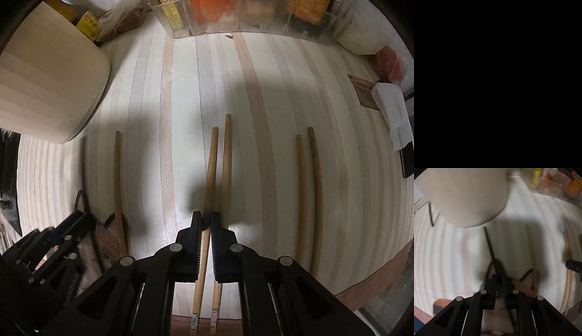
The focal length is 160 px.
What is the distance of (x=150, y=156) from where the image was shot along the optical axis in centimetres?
12.6

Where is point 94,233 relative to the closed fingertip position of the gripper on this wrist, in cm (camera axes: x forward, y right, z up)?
(0.2, -12.0, -2.5)

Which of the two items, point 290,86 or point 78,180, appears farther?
point 78,180

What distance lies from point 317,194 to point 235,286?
0.107 meters

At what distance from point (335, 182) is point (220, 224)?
10.6 centimetres

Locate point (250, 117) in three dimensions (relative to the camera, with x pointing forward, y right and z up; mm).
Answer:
(118, 35, 46)

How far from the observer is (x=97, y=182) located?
13.2 cm

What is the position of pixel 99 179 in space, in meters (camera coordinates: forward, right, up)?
(0.132, -0.106, -0.004)

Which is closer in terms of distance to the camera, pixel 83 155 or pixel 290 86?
pixel 290 86

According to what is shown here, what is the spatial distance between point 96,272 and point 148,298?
0.159 m

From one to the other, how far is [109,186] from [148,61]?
0.135 meters

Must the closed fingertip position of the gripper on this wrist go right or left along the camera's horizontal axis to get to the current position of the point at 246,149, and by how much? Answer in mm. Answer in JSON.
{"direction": "right", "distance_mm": 29}

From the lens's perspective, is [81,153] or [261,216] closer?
[261,216]

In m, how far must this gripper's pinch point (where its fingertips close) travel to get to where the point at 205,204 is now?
0.016

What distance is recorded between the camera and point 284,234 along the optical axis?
11.2 cm

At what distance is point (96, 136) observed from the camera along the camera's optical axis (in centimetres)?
13.4

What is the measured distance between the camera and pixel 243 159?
11.7 centimetres

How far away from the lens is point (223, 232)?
0.311 ft

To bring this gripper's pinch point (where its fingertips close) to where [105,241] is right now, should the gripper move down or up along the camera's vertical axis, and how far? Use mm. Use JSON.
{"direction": "down", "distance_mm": 31}

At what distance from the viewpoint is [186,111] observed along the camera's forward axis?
0.404 feet

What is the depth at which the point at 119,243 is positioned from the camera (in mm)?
127

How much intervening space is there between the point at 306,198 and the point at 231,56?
0.144m

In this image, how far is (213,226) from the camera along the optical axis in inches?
3.98

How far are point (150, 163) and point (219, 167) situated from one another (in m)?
0.056

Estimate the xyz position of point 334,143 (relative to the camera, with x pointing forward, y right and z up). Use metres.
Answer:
(0.105, 0.113, 0.028)
